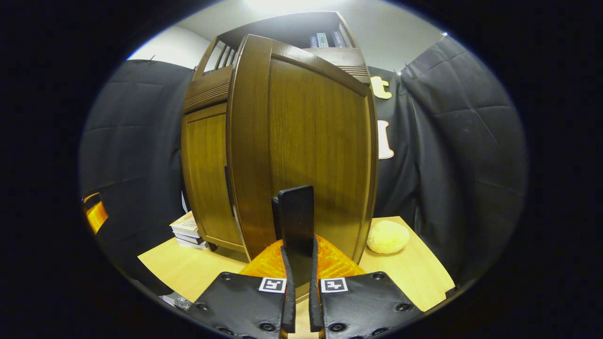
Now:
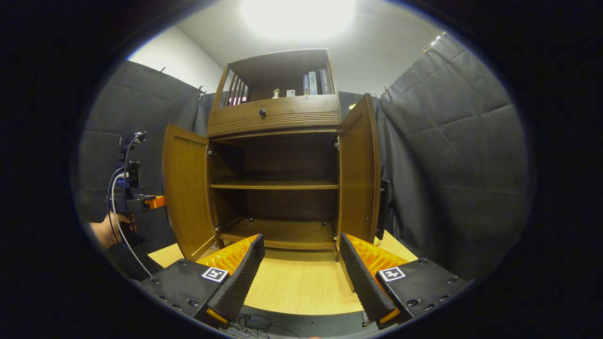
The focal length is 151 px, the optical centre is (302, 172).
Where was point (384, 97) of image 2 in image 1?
[405, 72]
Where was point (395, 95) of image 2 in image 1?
[419, 71]
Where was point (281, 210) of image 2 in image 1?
hidden
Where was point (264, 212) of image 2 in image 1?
hidden
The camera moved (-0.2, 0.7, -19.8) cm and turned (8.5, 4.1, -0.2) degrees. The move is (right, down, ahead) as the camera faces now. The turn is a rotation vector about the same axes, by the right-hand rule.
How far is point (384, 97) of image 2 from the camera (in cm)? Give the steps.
Match in image 1: (405, 72)
Lens distortion: too large to triangulate
Estimated depth ≈ 109.6 cm
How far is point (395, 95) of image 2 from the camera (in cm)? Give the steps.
Match in image 1: (419, 71)
Lens distortion: too large to triangulate
Estimated depth ≈ 91.7 cm
